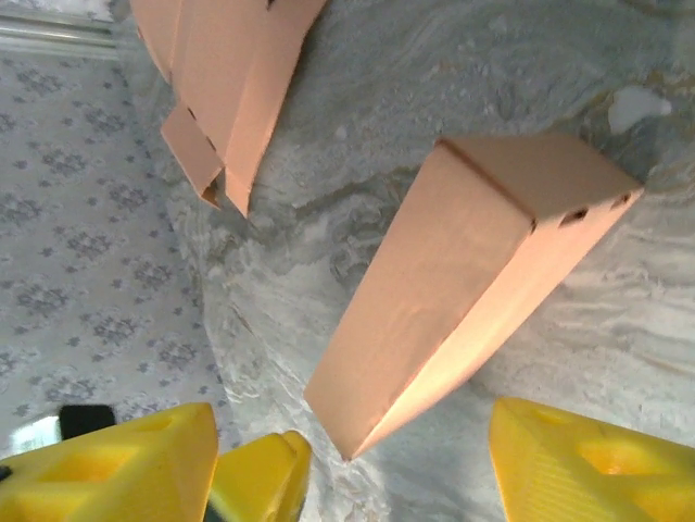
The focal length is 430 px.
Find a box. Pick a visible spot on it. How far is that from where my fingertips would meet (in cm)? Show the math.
Where the fingertips would meet: pixel (353, 422), depth ~ 9.3 cm
Box: pixel (497, 216), depth ~ 11.9 cm
Ahead = object depth - fingertip depth = 11.9 - 9.3 = 2.6 cm
Right of the fingertips ~ 4.1 cm
Down from the fingertips ~ -4.8 cm
Total distance = sqrt(ahead**2 + right**2 + down**2) = sqrt(2.6**2 + 4.1**2 + (-4.8)**2) = 6.8 cm
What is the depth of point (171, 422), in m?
0.080
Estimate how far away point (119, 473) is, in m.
0.063
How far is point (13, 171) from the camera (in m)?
0.520
